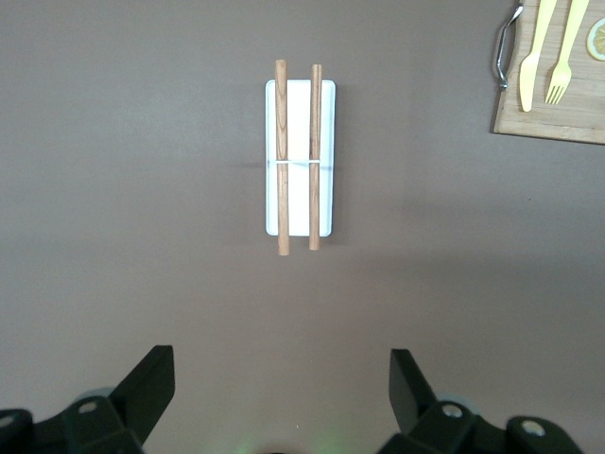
depth difference (the spot at pixel (361, 78) farther than the spot at pixel (109, 408)): 44.7 centimetres.
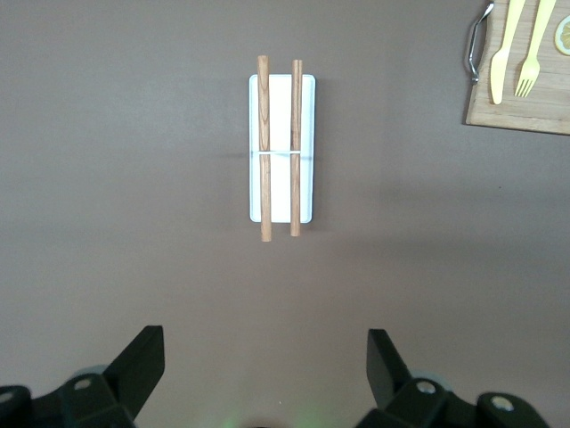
depth difference (the spot at pixel (294, 399) farther than the spot at pixel (239, 90)): 10.8 centimetres.
